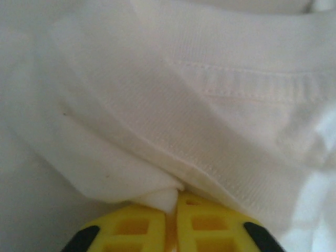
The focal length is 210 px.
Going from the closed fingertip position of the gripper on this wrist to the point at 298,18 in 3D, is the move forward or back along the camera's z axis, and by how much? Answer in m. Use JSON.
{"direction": "forward", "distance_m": 0.020}

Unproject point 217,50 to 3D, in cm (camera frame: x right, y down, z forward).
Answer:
(2.3, -3.6, 9.7)

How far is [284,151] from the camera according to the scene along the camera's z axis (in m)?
0.11

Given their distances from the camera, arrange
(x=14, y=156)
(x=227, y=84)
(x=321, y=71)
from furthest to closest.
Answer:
(x=321, y=71) → (x=227, y=84) → (x=14, y=156)

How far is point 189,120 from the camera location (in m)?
0.09

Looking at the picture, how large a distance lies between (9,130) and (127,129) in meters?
0.04

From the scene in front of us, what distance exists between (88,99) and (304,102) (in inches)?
4.32

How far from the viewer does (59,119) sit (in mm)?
73

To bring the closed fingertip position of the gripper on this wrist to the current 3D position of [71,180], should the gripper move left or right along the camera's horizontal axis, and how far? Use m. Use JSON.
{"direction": "left", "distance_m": 0.037}

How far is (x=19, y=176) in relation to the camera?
69 mm

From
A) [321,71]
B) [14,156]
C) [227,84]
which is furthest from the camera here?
[321,71]

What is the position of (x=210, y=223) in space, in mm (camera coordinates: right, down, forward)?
(15, 34, 71)

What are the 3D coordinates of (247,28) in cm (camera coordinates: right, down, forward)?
(4.0, -4.9, 10.3)

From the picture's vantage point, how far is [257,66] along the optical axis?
104 millimetres

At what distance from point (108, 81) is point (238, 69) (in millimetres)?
61

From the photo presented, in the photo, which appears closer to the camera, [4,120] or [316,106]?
[4,120]

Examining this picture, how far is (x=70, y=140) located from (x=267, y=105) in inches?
3.63

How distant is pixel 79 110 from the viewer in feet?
0.24

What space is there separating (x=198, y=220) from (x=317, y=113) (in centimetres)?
9.2

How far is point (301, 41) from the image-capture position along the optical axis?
0.375ft

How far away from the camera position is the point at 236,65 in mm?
99

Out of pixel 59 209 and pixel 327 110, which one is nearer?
pixel 59 209

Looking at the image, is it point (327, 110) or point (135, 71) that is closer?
point (135, 71)

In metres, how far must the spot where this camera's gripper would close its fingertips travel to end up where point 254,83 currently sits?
0.07

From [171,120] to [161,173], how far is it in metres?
0.02

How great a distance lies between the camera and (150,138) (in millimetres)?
79

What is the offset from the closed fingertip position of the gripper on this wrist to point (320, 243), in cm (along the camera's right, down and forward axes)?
(8.4, 3.1, 2.2)
